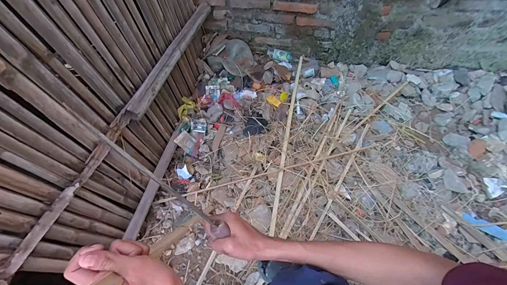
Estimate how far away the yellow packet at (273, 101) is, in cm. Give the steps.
Endpoints: (268, 96), (279, 105)
Actual size ~ 7.5 cm
Apparent size = sqrt((279 - 268)**2 + (105 - 96)**2) = 14 px
Focal length ~ 230 px
Depth = focal length * actual size / apparent size = 230 * 7.5 / 14 = 123.2 cm
